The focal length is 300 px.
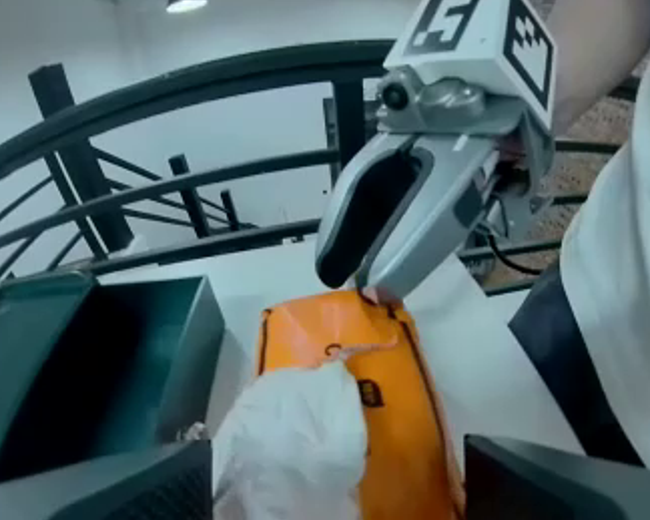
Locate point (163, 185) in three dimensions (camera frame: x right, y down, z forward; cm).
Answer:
(-37.4, -17.8, 66.1)

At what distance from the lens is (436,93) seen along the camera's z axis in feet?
0.516

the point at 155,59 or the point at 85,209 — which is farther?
the point at 155,59

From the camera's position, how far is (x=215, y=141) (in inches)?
148.88

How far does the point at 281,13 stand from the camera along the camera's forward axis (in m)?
3.224

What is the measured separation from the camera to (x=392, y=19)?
10.875ft

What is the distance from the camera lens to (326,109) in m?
4.195

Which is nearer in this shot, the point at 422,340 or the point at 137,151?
the point at 422,340

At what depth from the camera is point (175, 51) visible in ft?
10.822

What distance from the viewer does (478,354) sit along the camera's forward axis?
0.199m

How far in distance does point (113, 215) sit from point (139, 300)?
1741mm

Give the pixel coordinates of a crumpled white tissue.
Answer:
(289, 504)

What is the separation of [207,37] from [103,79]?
54.34 inches

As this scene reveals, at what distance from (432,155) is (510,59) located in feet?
0.208

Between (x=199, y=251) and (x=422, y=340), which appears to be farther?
(x=199, y=251)

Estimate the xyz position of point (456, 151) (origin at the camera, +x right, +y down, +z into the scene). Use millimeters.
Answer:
(67, -57, 146)

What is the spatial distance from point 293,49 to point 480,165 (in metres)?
0.547

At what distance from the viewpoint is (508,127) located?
128 millimetres
